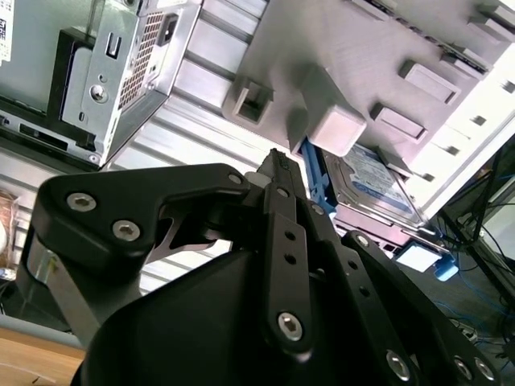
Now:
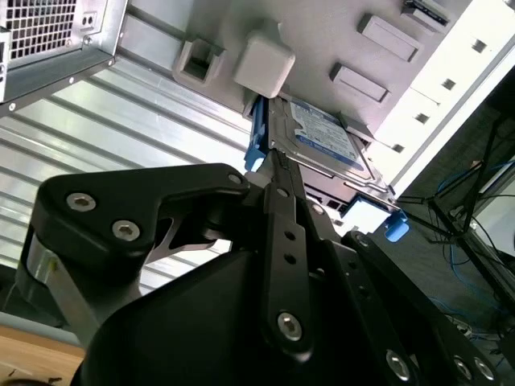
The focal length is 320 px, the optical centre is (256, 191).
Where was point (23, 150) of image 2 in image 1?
hidden
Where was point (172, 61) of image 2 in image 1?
[222, 100]
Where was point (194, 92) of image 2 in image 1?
[240, 127]
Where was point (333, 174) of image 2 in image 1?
[391, 222]
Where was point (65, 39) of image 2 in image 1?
[137, 90]
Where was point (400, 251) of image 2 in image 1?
hidden
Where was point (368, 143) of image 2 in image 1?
[407, 178]
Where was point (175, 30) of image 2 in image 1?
[226, 72]
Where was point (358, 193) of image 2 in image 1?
[412, 238]
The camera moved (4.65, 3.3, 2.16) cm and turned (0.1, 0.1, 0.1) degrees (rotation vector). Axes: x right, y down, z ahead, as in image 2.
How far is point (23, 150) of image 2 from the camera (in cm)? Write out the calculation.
Same point in image 1: hidden, so can't triangulate
Estimated depth ≈ 37.1 cm
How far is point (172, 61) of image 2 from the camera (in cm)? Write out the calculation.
Same point in image 1: (222, 100)
Lens distortion: small
With the camera's turn undone = (222, 100) rotated by (-0.1, -0.1, -0.1) degrees = (221, 101)
Shift in x = 221 - 172 = 49 px
Pixels from centre = 221 - 256 = -35 px
Depth = (focal length × move right - pixels from centre × move ahead) / shift = (320 × 4.65 - (-35) × 2.16) / 49 = (1488 - (-75.6)) / 49 = 1563.6 / 49 = 31.9 cm
